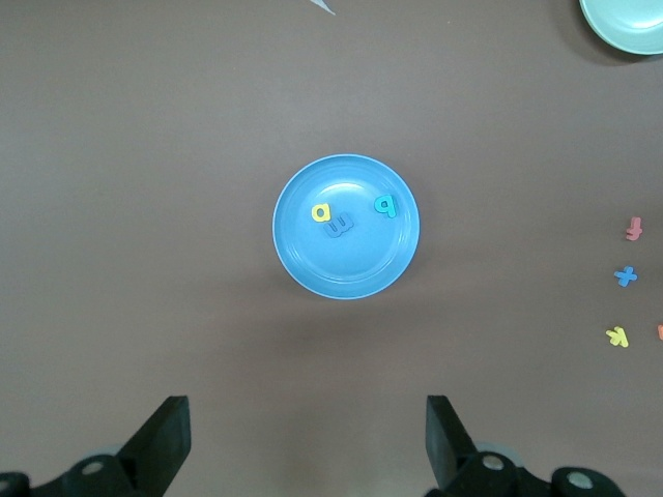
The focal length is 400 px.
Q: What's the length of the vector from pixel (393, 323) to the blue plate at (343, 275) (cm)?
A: 10.5
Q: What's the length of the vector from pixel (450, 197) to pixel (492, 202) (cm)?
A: 6.1
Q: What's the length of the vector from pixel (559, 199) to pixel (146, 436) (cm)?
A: 59.6
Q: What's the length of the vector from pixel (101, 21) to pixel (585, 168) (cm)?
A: 67.8
